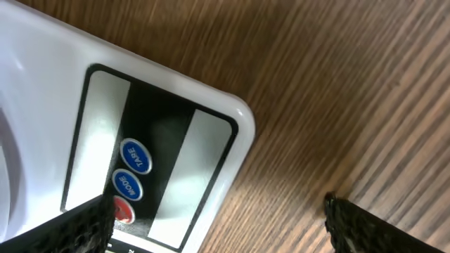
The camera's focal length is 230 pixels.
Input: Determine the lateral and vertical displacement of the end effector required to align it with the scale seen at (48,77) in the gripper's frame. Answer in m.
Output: It's 0.061 meters to the left and 0.053 meters up.
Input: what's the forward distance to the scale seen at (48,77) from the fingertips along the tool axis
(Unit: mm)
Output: About 8 millimeters along the axis.
